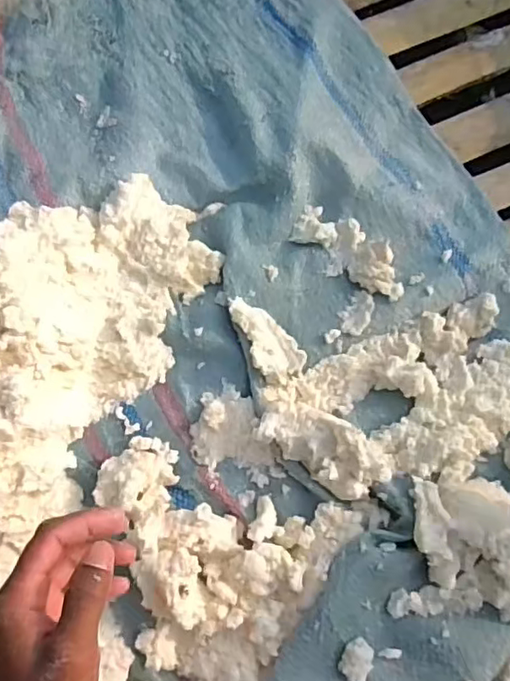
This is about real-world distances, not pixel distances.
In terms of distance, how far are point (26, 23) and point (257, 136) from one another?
0.27 m

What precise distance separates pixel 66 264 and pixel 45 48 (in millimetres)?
251

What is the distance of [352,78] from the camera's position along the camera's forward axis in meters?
0.60

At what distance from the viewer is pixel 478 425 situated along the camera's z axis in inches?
18.72

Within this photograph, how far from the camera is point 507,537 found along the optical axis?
44.2 cm

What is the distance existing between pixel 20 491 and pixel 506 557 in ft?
1.21

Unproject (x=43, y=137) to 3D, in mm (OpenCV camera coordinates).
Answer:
(-209, -198, 580)

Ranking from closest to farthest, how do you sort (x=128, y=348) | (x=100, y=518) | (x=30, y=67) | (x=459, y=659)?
(x=100, y=518) → (x=459, y=659) → (x=128, y=348) → (x=30, y=67)

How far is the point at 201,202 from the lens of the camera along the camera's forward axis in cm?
57.4

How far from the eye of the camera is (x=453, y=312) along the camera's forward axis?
1.752 feet

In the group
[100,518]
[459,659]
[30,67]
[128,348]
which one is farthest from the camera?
[30,67]

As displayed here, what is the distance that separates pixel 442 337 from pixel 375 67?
28.0 centimetres

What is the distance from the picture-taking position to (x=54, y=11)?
0.59m

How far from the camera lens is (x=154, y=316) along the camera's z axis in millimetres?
506

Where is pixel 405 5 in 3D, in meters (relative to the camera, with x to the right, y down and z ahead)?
(0.154, -0.347, 0.638)

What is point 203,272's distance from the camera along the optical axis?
1.752ft

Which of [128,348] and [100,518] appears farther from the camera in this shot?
[128,348]

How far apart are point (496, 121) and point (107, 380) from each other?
1.445ft

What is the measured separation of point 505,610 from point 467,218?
323 mm

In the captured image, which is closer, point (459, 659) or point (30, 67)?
point (459, 659)

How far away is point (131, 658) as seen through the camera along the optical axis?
0.44m

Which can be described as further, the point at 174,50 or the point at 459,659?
the point at 174,50

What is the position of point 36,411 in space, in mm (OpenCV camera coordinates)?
(-172, 56, 459)
